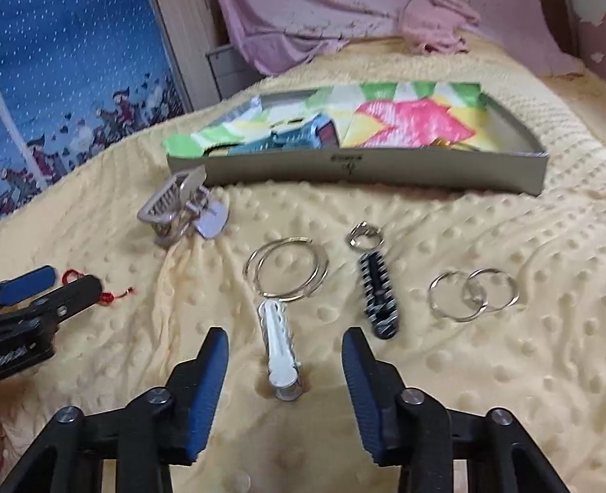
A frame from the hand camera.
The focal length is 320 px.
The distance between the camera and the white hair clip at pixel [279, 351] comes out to 13.9 cm.
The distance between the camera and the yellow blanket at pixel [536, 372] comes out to 9.9 cm.
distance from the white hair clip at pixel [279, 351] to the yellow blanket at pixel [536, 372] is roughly 11.8 cm
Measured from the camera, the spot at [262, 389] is 12.7 cm away.
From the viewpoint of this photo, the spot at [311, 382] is 12.4 cm away.
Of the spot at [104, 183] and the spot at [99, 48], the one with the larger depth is the spot at [99, 48].
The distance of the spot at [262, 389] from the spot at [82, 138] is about 100.4 cm.
